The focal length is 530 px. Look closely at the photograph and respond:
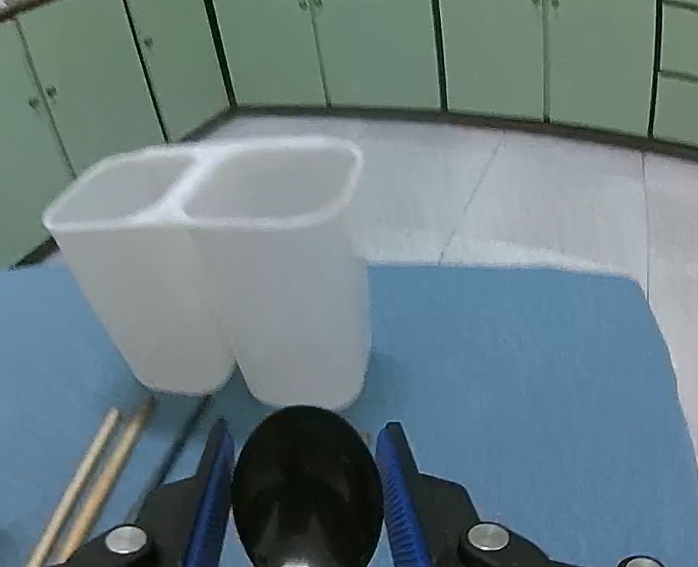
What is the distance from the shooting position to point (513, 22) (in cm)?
152.3

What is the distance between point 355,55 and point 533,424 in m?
1.84

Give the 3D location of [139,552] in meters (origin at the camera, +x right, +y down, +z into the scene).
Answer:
(-0.030, 0.039, 0.065)

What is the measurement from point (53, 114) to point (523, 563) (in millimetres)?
1717

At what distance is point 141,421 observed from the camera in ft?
0.93

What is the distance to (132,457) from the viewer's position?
0.27m

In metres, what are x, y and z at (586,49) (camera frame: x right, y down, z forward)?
(0.773, -0.750, 1.463)

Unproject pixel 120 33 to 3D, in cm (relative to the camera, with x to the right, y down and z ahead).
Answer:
(-77.5, -88.2, 157.0)

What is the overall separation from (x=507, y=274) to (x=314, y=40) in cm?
179.4

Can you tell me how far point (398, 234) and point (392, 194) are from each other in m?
0.21

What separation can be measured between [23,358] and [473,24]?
168.4 centimetres

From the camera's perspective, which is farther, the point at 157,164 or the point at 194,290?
the point at 157,164

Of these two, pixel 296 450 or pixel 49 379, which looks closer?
pixel 296 450

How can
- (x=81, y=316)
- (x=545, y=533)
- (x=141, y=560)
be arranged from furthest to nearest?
(x=81, y=316), (x=545, y=533), (x=141, y=560)

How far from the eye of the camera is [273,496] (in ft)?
0.34

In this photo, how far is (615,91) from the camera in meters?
1.50

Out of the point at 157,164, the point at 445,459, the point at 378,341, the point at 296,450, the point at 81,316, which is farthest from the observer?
the point at 81,316

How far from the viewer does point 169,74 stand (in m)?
1.84

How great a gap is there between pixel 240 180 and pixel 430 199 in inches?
49.24

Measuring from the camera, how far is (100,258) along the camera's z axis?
227 millimetres

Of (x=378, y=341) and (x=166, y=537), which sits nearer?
(x=166, y=537)

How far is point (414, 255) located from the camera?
125.7cm

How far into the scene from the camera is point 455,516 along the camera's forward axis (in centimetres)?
8.4
